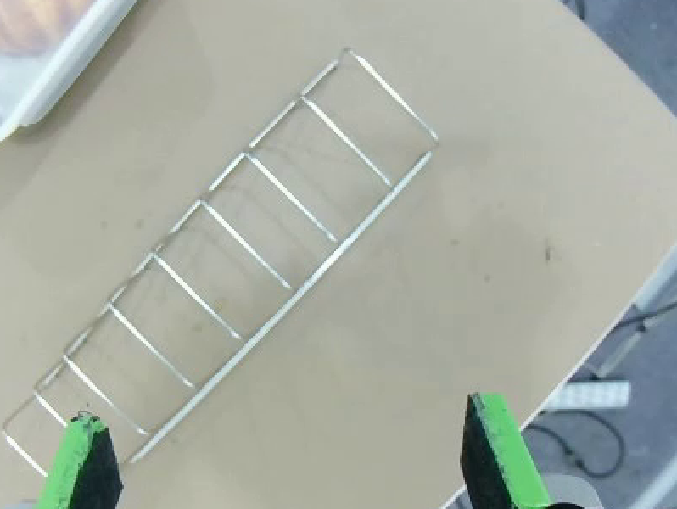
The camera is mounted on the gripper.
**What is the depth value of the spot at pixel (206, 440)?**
The camera is 16.7 inches from the spot at pixel (206, 440).

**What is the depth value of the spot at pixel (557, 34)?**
The camera is 15.9 inches from the spot at pixel (557, 34).

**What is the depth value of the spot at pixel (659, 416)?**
The camera is 54.4 inches from the spot at pixel (659, 416).

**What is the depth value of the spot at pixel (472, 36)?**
The camera is 15.9 inches from the spot at pixel (472, 36).

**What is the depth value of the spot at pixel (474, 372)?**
The camera is 16.4 inches from the spot at pixel (474, 372).

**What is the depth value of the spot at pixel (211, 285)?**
The camera is 16.5 inches from the spot at pixel (211, 285).

